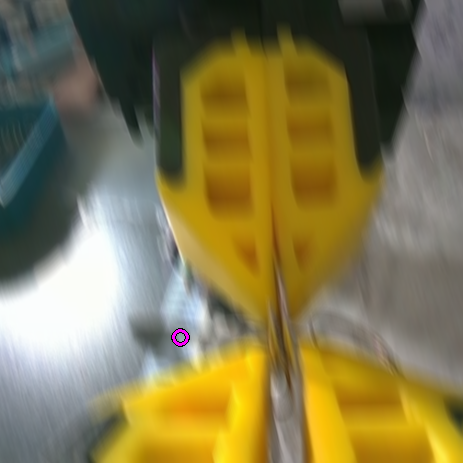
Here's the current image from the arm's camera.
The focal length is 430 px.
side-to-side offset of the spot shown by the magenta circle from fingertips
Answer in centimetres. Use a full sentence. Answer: The lateral move that lines the hand up with the spot shown by the magenta circle is 10.0 cm to the left.
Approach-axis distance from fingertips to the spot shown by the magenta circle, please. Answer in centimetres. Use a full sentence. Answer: The remaining forward travel before the fingers are even with the spot shown by the magenta circle is 25.3 cm.
